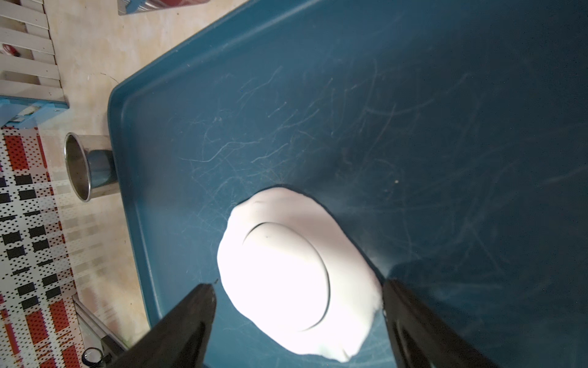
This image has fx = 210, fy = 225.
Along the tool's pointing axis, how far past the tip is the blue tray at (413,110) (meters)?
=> Around 0.025 m to go.
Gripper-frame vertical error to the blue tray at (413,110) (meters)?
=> Move the gripper 0.074 m up.
